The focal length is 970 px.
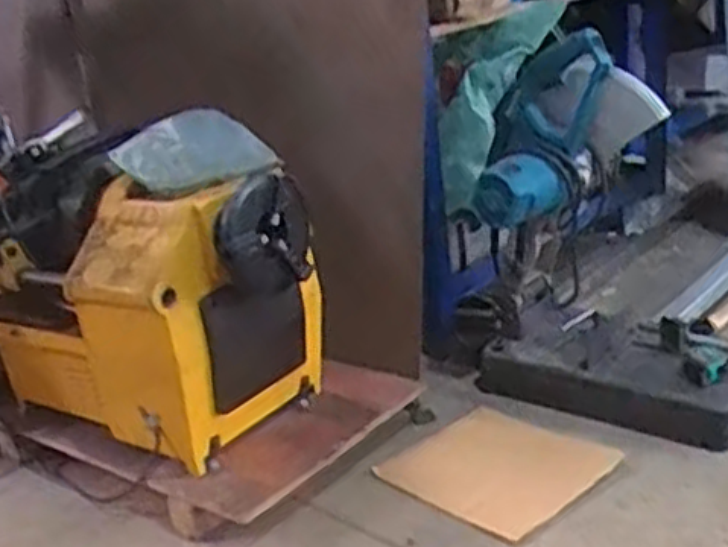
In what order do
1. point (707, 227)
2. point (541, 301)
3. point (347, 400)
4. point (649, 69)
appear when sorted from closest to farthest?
1. point (347, 400)
2. point (541, 301)
3. point (707, 227)
4. point (649, 69)

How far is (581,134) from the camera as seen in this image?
5.289 feet

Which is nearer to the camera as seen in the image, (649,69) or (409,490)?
(409,490)

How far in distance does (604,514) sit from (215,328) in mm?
597

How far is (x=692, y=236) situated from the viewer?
7.669ft

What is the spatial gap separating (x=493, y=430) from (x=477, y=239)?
47.8 centimetres

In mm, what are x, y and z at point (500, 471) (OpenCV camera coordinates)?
(204, 296, 1443)

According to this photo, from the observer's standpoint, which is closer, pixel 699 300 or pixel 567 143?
pixel 567 143

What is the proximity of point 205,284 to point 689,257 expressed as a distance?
1.351 meters

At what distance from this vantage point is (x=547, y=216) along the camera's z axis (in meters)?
1.696

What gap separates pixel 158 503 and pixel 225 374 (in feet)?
0.683

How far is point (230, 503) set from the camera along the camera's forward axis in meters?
1.383

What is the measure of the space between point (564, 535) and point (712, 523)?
0.642 ft

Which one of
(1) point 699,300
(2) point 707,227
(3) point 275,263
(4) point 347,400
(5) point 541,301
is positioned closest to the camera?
(3) point 275,263

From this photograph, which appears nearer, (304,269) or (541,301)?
(304,269)

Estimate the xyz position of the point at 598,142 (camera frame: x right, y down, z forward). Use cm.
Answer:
(39.2, -22.0, 162.2)

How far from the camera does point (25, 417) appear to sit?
160.0cm

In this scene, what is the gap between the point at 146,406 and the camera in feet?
4.843

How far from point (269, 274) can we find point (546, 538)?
530 mm

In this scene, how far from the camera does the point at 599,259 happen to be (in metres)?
2.222

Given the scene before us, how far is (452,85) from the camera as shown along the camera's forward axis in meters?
1.857

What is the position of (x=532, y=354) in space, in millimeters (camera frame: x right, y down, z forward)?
(286, 138, 1641)

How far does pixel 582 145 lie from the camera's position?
1628 mm
